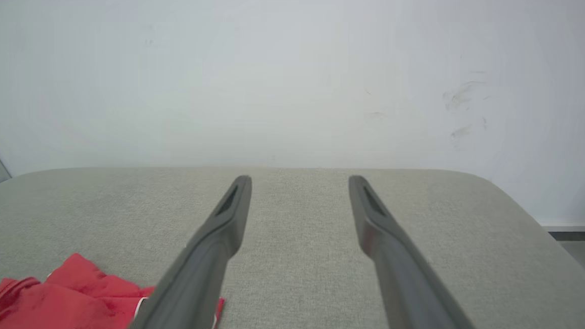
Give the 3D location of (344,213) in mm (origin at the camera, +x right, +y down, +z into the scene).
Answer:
(77, 73, 367)

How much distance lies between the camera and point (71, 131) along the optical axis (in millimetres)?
737

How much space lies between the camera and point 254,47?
56.9 cm

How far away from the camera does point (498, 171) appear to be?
0.63 meters

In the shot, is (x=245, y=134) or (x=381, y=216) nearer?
(x=381, y=216)

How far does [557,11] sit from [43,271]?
983 millimetres

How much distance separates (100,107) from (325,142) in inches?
24.99

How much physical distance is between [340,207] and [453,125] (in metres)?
0.42

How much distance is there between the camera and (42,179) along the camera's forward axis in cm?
53.8

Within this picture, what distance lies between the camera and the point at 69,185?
50.1cm

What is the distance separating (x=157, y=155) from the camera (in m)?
0.73

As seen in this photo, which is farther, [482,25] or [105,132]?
[105,132]

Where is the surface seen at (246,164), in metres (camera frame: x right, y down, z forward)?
(-0.131, -0.002, 0.713)

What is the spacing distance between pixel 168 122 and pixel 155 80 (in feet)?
0.37

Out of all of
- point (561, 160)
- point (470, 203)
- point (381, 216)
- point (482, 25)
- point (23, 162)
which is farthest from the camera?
point (23, 162)

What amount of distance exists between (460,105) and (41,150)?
1247 mm

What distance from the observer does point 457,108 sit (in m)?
0.58

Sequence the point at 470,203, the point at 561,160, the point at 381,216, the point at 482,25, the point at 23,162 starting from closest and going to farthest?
the point at 381,216
the point at 470,203
the point at 482,25
the point at 561,160
the point at 23,162

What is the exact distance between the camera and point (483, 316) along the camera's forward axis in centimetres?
22.9

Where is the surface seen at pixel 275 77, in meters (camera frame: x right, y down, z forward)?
(-0.042, -0.209, 0.595)

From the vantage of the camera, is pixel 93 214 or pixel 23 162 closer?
pixel 93 214

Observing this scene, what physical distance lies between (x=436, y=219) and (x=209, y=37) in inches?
23.29

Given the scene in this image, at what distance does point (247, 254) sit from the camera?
0.31 m
